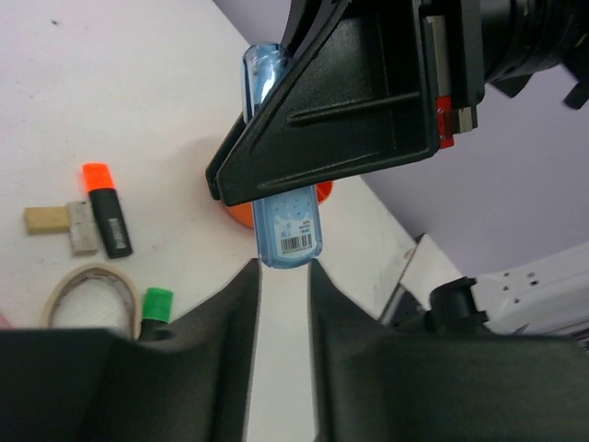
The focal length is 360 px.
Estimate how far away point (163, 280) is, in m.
0.37
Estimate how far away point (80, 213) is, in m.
0.34
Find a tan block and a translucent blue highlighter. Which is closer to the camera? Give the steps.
Tan block: pixel (45, 220), depth: about 31.9 cm
Translucent blue highlighter: pixel (287, 226), depth: about 13.9 cm
Depths: 13.9 < 31.9
Closer: translucent blue highlighter
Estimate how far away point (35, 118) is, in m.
0.37
